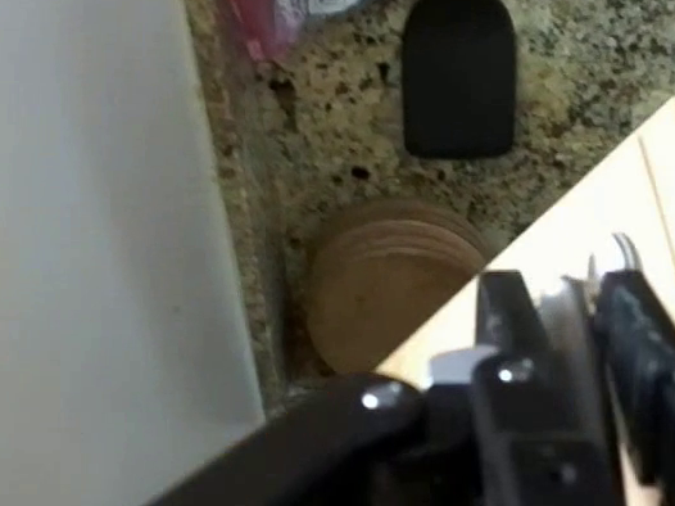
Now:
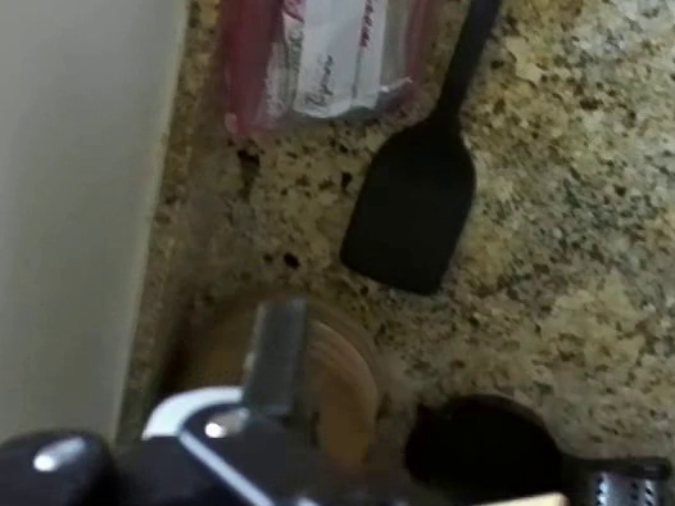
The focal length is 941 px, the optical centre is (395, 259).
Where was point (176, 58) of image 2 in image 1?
[179, 4]
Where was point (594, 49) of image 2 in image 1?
out of view
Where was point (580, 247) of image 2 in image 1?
[639, 47]
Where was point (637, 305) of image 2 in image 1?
out of view
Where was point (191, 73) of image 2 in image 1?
[199, 14]
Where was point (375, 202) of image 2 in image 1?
[420, 81]
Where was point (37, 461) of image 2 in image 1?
on the gripper
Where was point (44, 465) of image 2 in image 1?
on the gripper
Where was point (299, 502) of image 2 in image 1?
on the gripper
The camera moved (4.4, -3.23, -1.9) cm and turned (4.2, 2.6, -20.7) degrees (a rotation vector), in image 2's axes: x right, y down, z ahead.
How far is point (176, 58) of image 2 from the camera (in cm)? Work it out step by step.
Same point in image 1: (179, 4)
Lens distortion: small
Without the rotation = (179, 4) rotated by (-4.2, -2.6, 20.7) degrees = (230, 7)
Disparity in x = 230 - 176 = 54 px
Pixels from centre = 230 - 395 = -165 px
Depth = (focal length * move right - pixels from centre * move ahead) / disparity = (941 * 4.4 - (-165) * (-1.9)) / 54 = (4140.4 - 313.5) / 54 = 3826.9 / 54 = 70.9 cm
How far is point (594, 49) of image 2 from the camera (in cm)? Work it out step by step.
Same point in image 1: out of view, so can't triangulate
Depth ~ 73.7 cm
